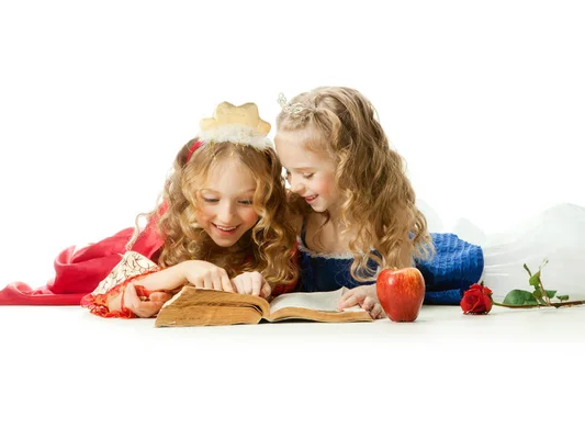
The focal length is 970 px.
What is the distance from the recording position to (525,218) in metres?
4.75

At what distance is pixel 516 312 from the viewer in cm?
378

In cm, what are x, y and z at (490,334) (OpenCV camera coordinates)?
(63, 37, 313)

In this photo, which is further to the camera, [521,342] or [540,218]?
[540,218]

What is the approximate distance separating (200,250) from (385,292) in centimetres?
90

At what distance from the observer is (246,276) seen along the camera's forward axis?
3563 mm

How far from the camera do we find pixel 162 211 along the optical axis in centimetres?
405

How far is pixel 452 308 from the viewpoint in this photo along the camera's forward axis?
13.5 feet

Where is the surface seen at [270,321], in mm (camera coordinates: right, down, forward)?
(-75, 349, 3348)

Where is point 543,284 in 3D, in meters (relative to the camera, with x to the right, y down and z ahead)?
(1.10, 0.29, 4.28)

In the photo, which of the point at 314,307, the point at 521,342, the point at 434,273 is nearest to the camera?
the point at 521,342

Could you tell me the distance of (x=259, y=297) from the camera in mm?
3368

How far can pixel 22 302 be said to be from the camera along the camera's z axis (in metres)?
4.50

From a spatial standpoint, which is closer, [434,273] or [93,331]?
[93,331]

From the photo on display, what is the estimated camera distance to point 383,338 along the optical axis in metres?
3.01

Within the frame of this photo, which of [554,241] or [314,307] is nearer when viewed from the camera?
[314,307]

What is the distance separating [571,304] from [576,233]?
0.50 m

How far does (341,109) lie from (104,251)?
61.3 inches

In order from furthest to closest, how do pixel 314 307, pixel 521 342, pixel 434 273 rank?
pixel 434 273 > pixel 314 307 > pixel 521 342

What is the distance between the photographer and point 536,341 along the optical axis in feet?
9.70

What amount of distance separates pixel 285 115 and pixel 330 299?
2.42 feet

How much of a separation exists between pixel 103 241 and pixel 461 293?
1718 mm

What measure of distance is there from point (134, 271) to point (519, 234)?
191cm
